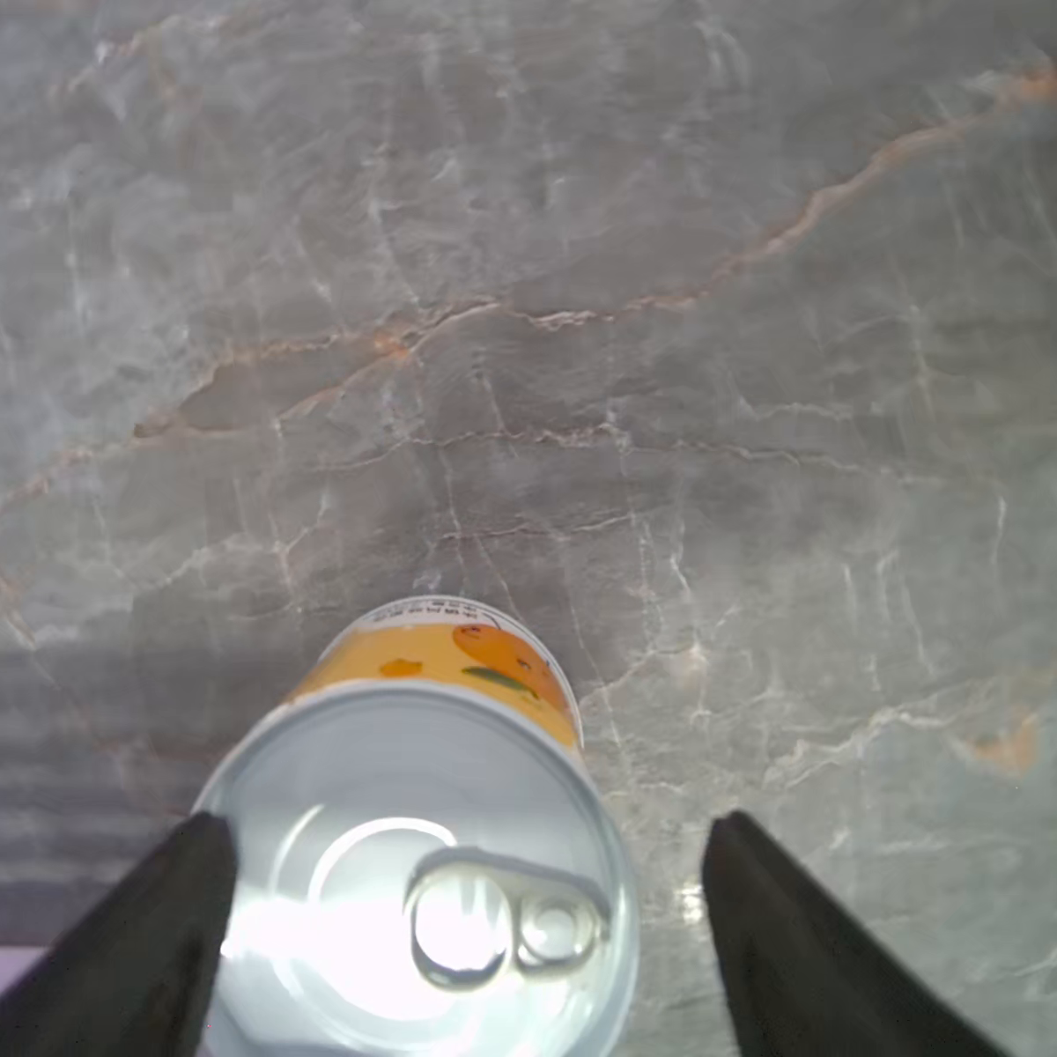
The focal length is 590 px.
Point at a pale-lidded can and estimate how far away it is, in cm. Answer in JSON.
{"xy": [437, 912], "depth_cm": 9.2}
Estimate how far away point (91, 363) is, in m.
0.15
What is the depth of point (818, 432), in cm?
14.3
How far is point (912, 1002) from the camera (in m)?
0.06
